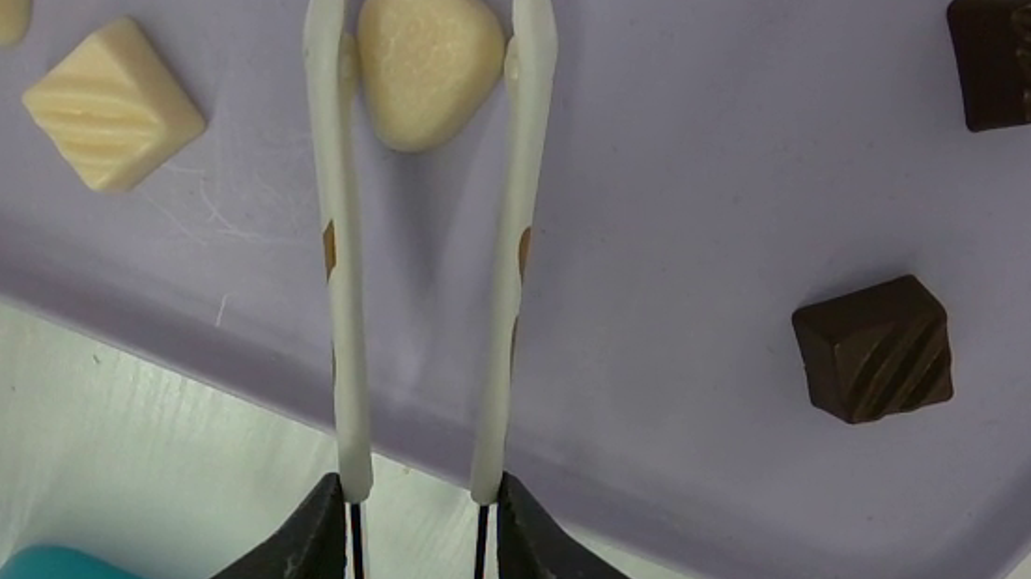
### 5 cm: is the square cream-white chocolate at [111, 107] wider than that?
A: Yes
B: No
B

